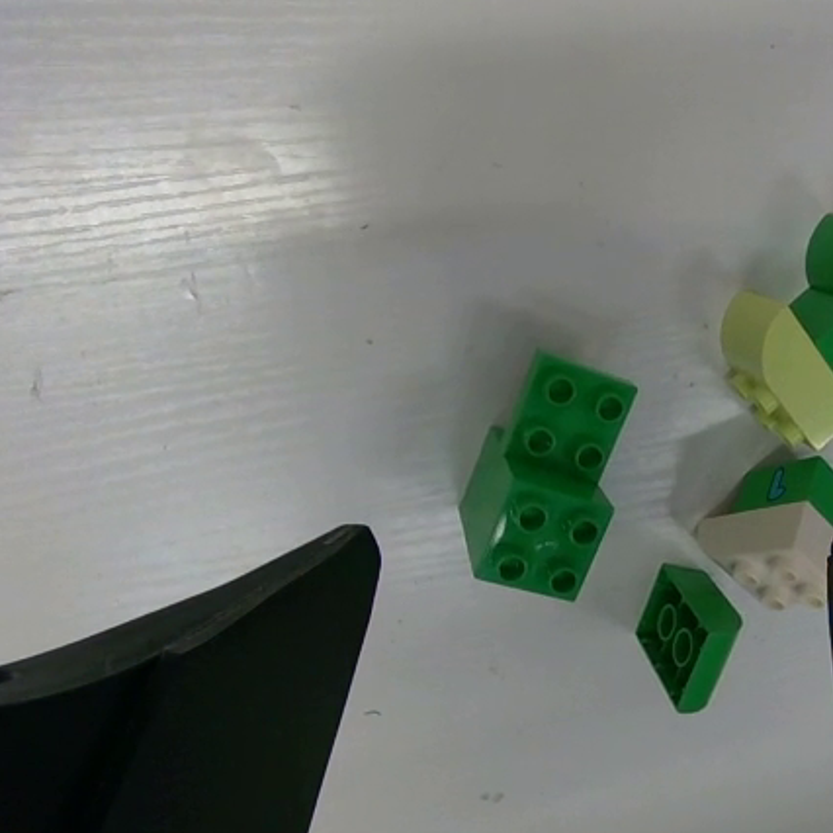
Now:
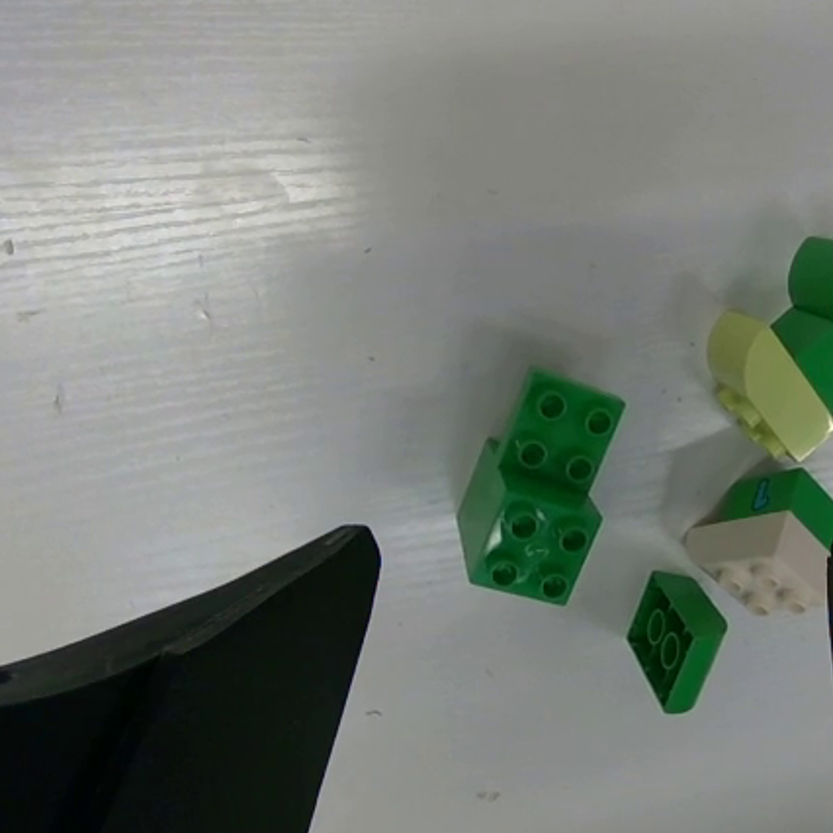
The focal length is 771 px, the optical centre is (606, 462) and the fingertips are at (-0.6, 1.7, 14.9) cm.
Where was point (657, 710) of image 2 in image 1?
[669, 709]
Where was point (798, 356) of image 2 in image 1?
[818, 339]
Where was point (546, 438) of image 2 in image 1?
[554, 425]
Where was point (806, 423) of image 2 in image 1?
[825, 409]
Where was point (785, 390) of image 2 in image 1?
[803, 374]
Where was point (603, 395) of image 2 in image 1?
[614, 380]
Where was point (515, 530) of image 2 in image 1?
[522, 522]
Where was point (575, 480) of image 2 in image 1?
[585, 468]
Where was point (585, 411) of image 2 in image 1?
[596, 396]
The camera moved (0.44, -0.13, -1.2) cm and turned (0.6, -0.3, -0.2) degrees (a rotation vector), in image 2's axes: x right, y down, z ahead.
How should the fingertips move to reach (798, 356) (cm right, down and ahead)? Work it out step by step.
Match in image 1: (818, 339)
Lens distortion: small
Without the rotation = (818, 339) rotated by (-0.6, 0.3, 0.2) degrees = (822, 348)
Shift in x = 822 - 798 = 24 px
Pixels from centre = 822 - 606 = 216 px
Depth = (focal length * move right - pixels from centre * move ahead) / shift = (771 * 0.44 - 216 * (-1.2)) / 24 = (339.24 - (-259.2)) / 24 = 598.44 / 24 = 24.9 cm
Right of the camera = (x - centre x) * depth / focal length = (798 - 606) * 24.9 / 771 = 6.2 cm
Down from the camera = (y - centre y) * depth / focal length = (356 - 462) * 24.9 / 771 = -3.4 cm
From the fingertips = (right, down, depth) - fingertips = (6.2, -3.4, 24.9) - (-0.6, 1.7, 14.9) = (6.8, -5.1, 10.0) cm
Would the fingertips close on that exact spot? no
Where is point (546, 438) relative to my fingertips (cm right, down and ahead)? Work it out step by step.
Match in image 1: (554, 425)
Lens distortion: small
Without the rotation = (554, 425) rotated by (-0.6, 0.3, 0.2) degrees = (558, 433)
Shift in x = 558 - 546 = 12 px
Pixels from centre = 558 - 606 = -48 px
Depth = (focal length * move right - pixels from centre * move ahead) / shift = (771 * 0.44 - (-48) * (-1.2)) / 12 = (339.24 - 57.6) / 12 = 281.64 / 12 = 23.5 cm
Right of the camera = (x - centre x) * depth / focal length = (546 - 606) * 23.5 / 771 = -1.8 cm
Down from the camera = (y - centre y) * depth / focal length = (438 - 462) * 23.5 / 771 = -0.7 cm
From the fingertips = (right, down, depth) - fingertips = (-1.8, -0.7, 23.5) - (-0.6, 1.7, 14.9) = (-1.2, -2.4, 8.6) cm
Would the fingertips close on that exact spot? no
